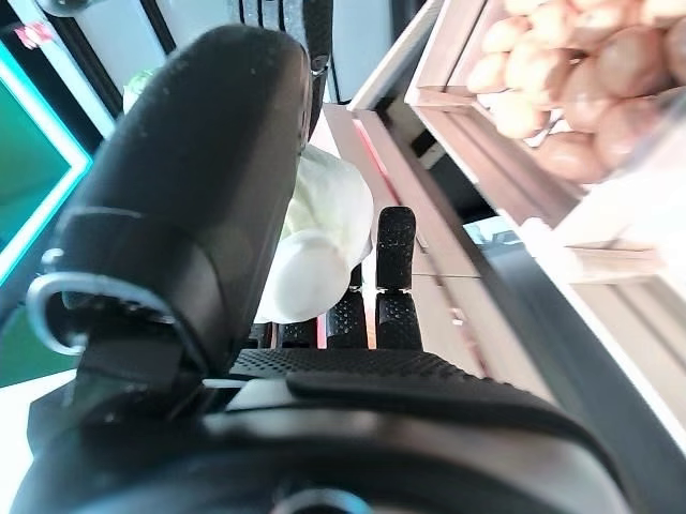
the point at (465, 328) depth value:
27.5 centimetres
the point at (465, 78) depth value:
56.1 centimetres
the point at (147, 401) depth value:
4.8 centimetres
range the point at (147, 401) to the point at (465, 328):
27.5 centimetres
